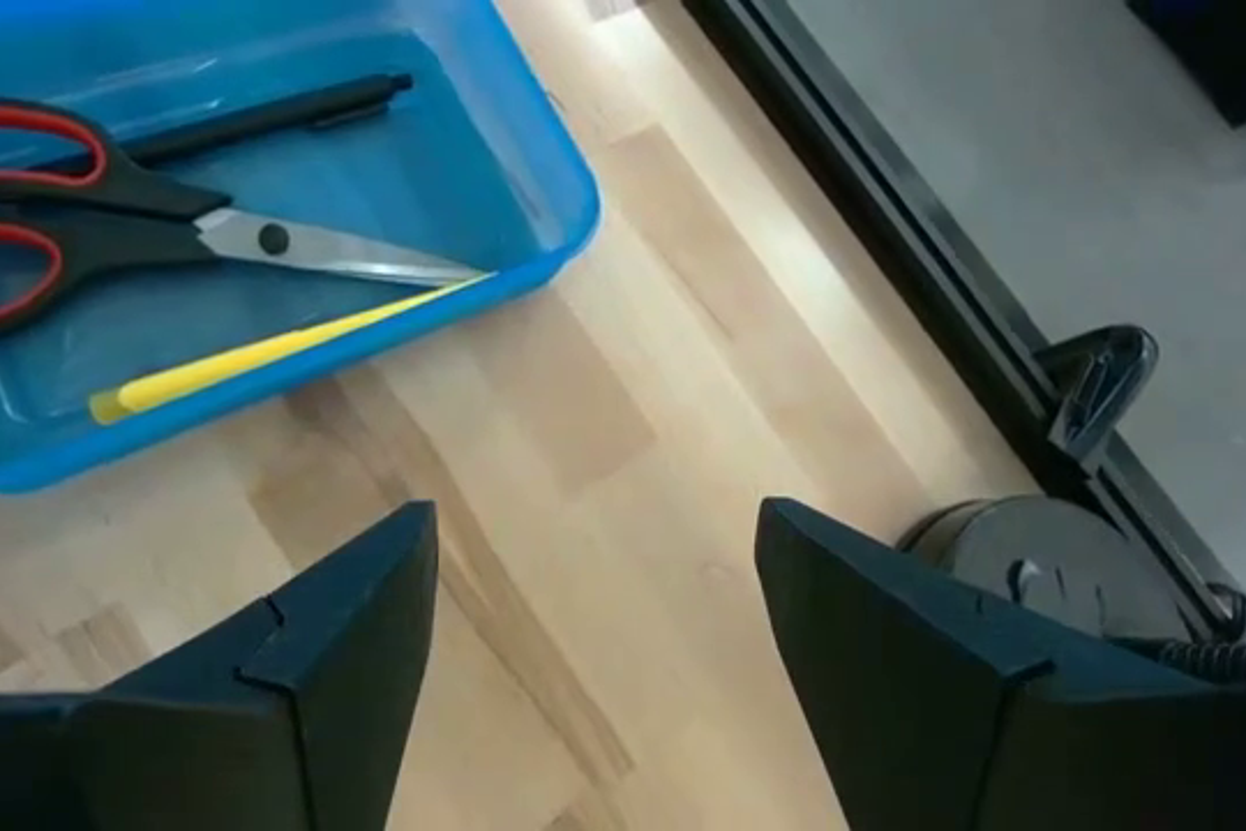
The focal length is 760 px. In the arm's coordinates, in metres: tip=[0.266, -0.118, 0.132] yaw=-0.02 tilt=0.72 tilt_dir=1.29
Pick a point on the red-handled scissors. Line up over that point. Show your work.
Red-handled scissors: pixel (19, 220)
Where the gripper would land: (477, 613)
Error right in the image: about -0.144 m
Error up in the image: about 0.106 m
Image right, in the arm's axes = (cos(yaw), sin(yaw)) = (cos(-0.02), sin(-0.02)) = (1.000, -0.020)
Image up, in the arm's axes = (-sin(yaw), cos(yaw)) = (0.020, 1.000)
Move = error right * image right + error up * image up = -0.144 * (1.000, -0.020) + 0.106 * (0.020, 1.000) = (-0.142, 0.109) m
New position = tip + move = (0.266, -0.118) + (-0.142, 0.109) = (0.124, -0.009) m
Distance to move = sqrt((-0.142)^2 + 0.109^2) = 0.179 m
Lined up to begin with (within 0.02 m)? 0.179 >= 0.02, so no
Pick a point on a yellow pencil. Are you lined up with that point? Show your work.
Yellow pencil: pixel (273, 349)
Where the gripper would land: (477, 613)
Error right in the image: about -0.067 m
Error up in the image: about 0.072 m
Image right, in the arm's axes = (cos(yaw), sin(yaw)) = (cos(-0.02), sin(-0.02)) = (1.000, -0.020)
Image up, in the arm's axes = (-sin(yaw), cos(yaw)) = (0.020, 1.000)
Move = error right * image right + error up * image up = -0.067 * (1.000, -0.020) + 0.072 * (0.020, 1.000) = (-0.066, 0.073) m
New position = tip + move = (0.266, -0.118) + (-0.066, 0.073) = (0.200, -0.045) m
Distance to move = sqrt((-0.066)^2 + 0.073^2) = 0.098 m
Lined up (within 0.02 m)? 0.098 >= 0.02, so no
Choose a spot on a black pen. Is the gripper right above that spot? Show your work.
Black pen: pixel (284, 114)
Where the gripper would land: (477, 613)
Error right in the image: about -0.077 m
Error up in the image: about 0.168 m
Image right, in the arm's axes = (cos(yaw), sin(yaw)) = (cos(-0.02), sin(-0.02)) = (1.000, -0.020)
Image up, in the arm's axes = (-sin(yaw), cos(yaw)) = (0.020, 1.000)
Move = error right * image right + error up * image up = -0.077 * (1.000, -0.020) + 0.168 * (0.020, 1.000) = (-0.074, 0.170) m
New position = tip + move = (0.266, -0.118) + (-0.074, 0.170) = (0.192, 0.052) m
Distance to move = sqrt((-0.074)^2 + 0.170^2) = 0.185 m
Lined up (within 0.02 m)? 0.185 >= 0.02, so no
